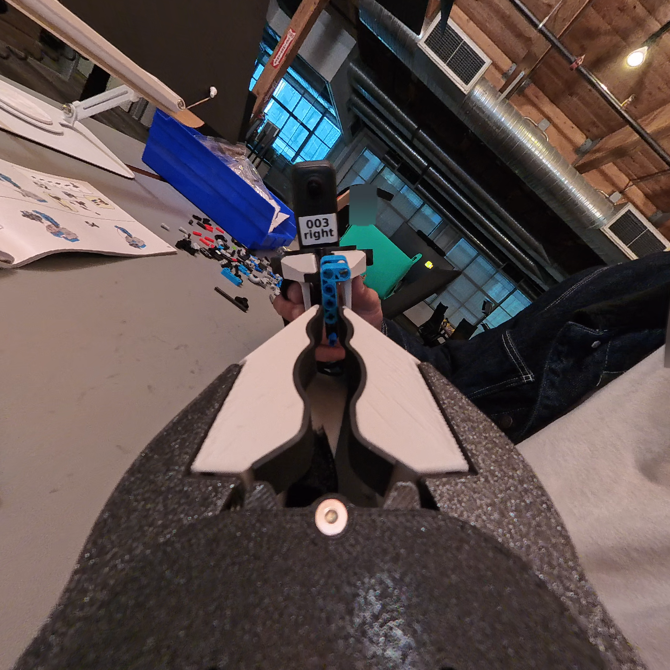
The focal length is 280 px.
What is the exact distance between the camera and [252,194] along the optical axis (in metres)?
0.53

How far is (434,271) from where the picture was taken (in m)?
1.34

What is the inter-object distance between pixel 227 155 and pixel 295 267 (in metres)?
0.60

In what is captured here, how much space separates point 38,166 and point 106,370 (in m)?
0.29

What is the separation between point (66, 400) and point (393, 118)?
19.767ft

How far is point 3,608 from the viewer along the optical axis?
94 mm

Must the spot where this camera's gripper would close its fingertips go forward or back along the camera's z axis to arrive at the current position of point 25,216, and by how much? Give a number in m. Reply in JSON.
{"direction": "forward", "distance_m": 0.059}

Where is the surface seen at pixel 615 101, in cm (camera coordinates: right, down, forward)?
(218.1, -182.0, 219.0)

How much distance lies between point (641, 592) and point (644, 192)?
16.221 feet

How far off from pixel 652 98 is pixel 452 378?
4.01m

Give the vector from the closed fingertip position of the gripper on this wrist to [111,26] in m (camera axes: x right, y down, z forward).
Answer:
(-0.245, -0.324, 0.156)

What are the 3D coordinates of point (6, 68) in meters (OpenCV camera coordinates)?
(-2.512, -2.036, 2.151)

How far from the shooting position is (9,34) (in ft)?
6.64

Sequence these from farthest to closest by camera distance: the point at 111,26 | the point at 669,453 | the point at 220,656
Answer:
the point at 111,26, the point at 669,453, the point at 220,656

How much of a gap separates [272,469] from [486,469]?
0.05 m

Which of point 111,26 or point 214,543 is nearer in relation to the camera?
point 214,543

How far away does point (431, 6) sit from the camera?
2.83 m

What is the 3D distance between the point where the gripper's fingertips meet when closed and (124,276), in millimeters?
224

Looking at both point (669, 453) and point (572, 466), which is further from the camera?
point (572, 466)

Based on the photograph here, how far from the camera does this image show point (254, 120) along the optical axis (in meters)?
3.66

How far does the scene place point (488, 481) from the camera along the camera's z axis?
0.201 ft

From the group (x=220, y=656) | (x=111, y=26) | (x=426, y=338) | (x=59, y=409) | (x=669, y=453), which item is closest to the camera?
(x=220, y=656)

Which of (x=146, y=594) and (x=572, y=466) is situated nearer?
(x=146, y=594)

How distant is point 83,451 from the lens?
0.14 m

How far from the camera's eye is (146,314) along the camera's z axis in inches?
9.55

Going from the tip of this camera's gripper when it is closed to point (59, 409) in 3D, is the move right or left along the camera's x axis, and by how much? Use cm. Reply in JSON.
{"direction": "left", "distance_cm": 14.4}

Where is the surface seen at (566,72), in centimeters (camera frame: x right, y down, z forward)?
(233.7, -265.5, 284.2)
